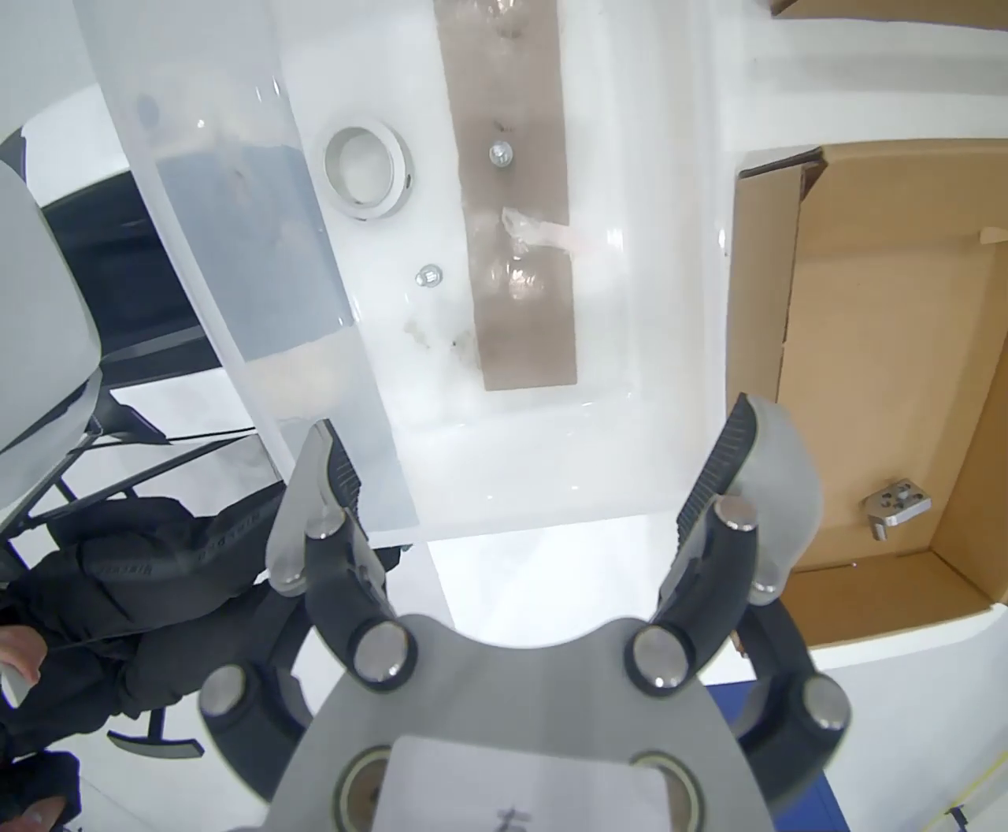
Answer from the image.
Work out how long the small metal bracket at 896,506 is. Roughly is fine.
Answer: 4cm
Need depth of the round-headed screw at 502,153 from the camera. Roughly is fine.
Answer: 20cm
